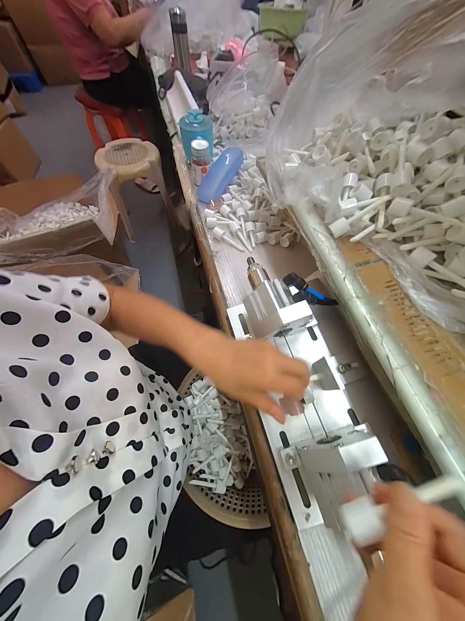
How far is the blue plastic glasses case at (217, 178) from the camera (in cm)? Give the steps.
Opposite edges: (238, 147), (202, 202)
Physical span ≈ 15.4 cm
Span in pixels = √((238 − 202)² + (202 − 147)²) = 66 px
Focal length ≈ 210 px
Depth = focal length × physical span ÷ span in pixels = 210 × 15.4 ÷ 66 = 49.0 cm
